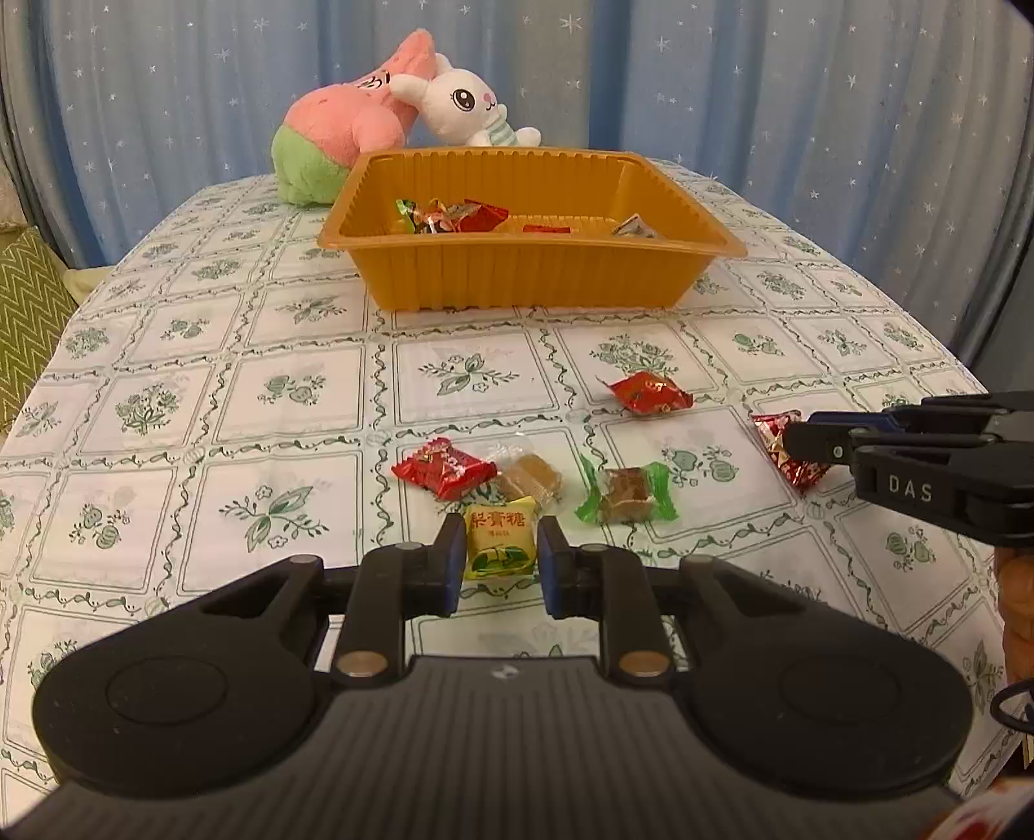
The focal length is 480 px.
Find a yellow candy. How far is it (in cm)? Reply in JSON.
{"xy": [501, 545], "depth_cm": 13.9}
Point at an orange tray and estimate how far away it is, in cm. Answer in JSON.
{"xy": [527, 275], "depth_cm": 29.0}
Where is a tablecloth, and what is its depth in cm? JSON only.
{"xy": [194, 388], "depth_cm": 24.6}
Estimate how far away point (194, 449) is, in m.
0.212
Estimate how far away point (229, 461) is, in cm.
20.9
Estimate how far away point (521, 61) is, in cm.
62.2
